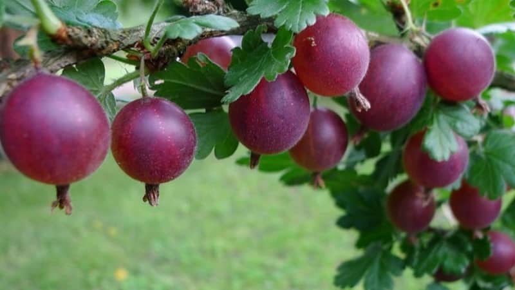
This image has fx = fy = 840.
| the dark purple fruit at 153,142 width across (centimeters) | 2.0 |
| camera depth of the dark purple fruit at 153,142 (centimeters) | 19.4 |
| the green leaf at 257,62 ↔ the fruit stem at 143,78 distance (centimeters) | 2.9 |
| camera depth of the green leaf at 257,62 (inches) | 8.3 |
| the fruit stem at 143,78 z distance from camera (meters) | 0.201 |
